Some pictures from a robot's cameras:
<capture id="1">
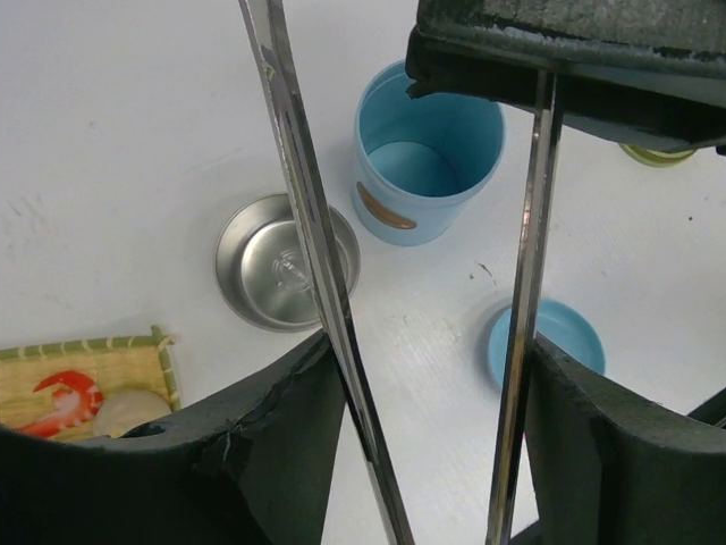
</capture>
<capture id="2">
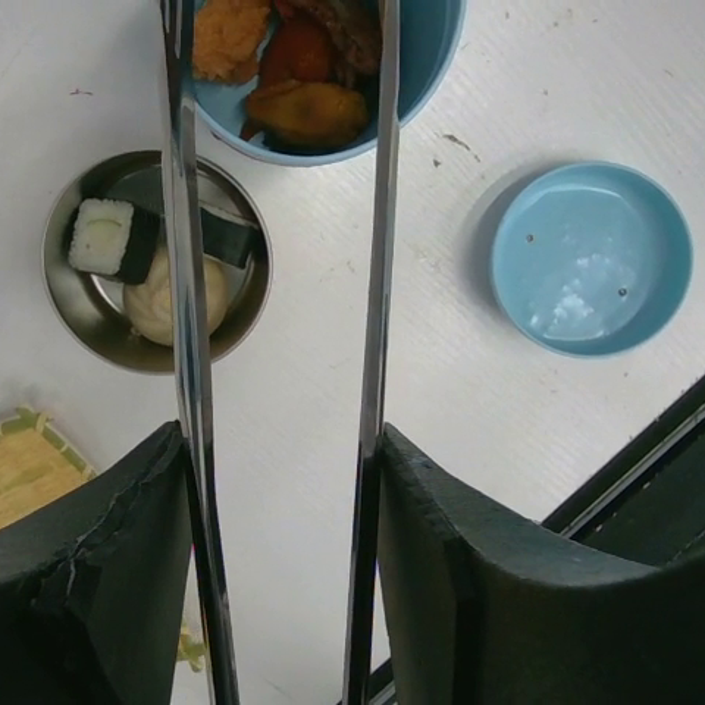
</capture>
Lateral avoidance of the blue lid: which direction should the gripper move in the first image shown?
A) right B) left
B) left

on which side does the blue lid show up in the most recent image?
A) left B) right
B) right

